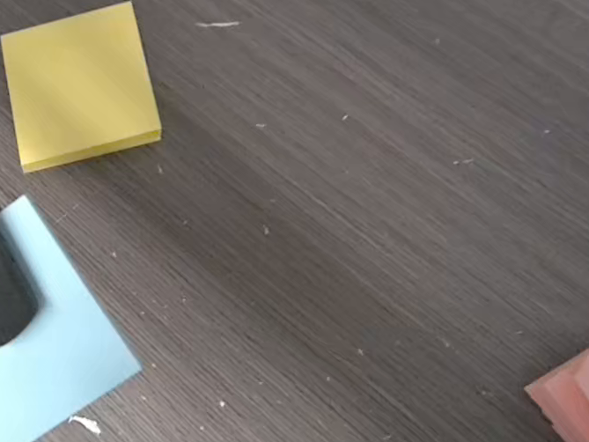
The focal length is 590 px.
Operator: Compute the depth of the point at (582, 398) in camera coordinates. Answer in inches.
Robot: 11.8 inches.
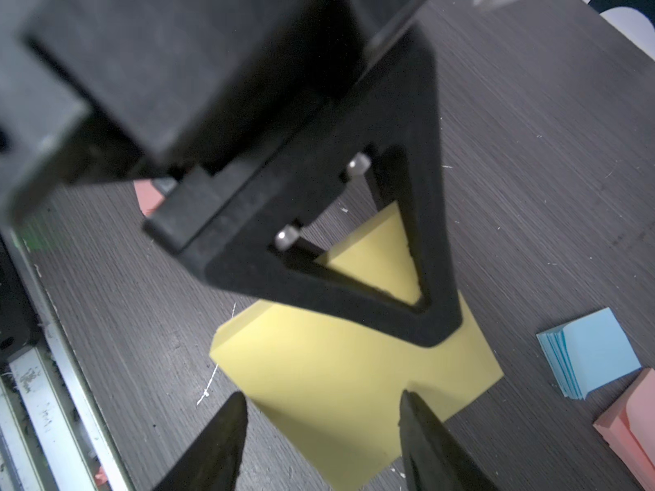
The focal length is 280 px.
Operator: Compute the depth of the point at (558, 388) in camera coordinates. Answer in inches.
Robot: 9.3 inches.
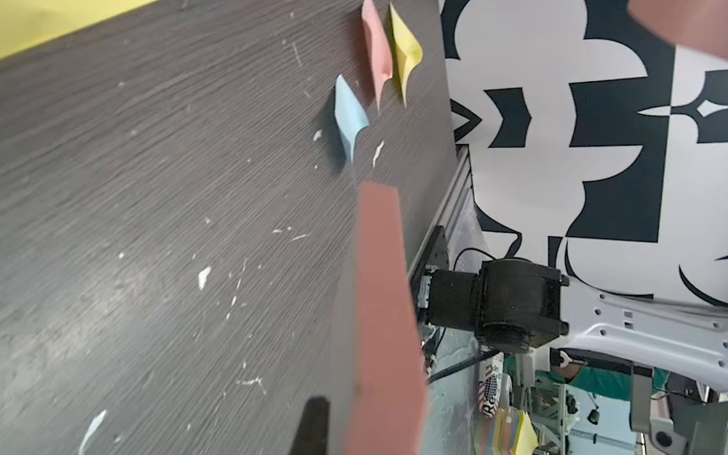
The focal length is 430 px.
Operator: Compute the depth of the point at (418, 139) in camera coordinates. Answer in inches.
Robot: 21.1 inches.
